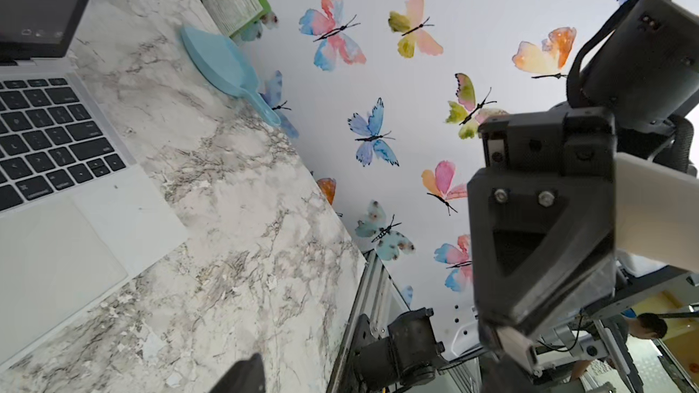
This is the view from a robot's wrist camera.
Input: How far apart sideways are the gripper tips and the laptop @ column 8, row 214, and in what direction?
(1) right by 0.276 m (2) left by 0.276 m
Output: (2)
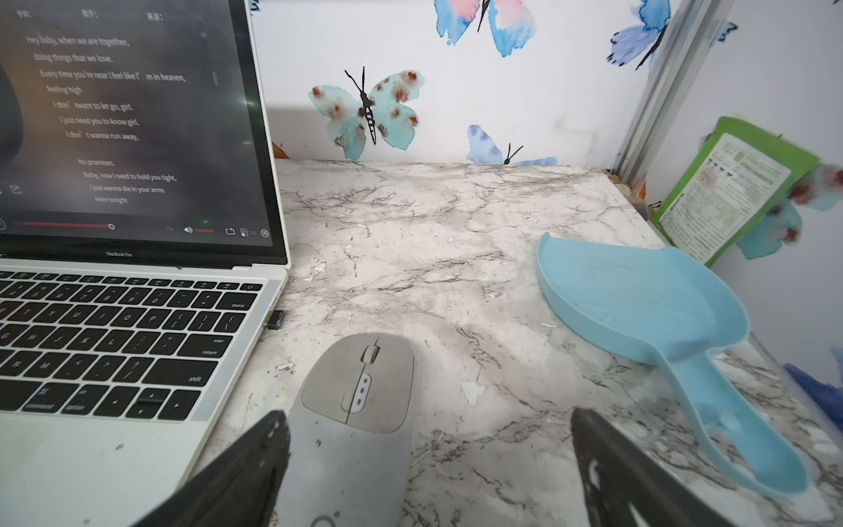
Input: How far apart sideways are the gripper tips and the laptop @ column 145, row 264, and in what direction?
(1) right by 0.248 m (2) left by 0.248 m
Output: (2)
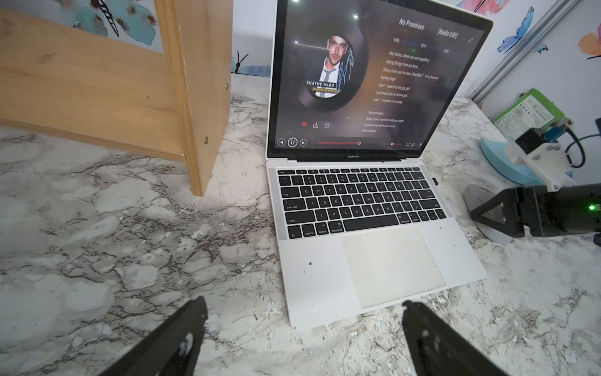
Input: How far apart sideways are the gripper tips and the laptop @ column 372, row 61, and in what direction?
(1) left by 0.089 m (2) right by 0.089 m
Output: (2)
